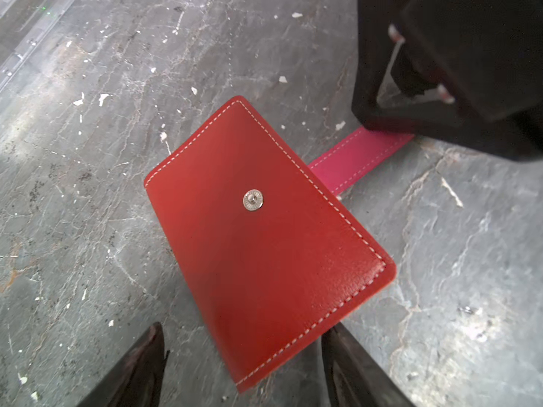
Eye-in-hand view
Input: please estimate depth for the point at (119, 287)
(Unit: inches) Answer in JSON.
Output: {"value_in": 5.3}
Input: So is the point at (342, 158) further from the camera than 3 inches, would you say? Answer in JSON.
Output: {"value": true}
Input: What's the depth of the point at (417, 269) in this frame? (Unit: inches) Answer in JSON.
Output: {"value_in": 4.6}
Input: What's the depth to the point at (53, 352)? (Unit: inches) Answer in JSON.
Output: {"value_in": 5.1}
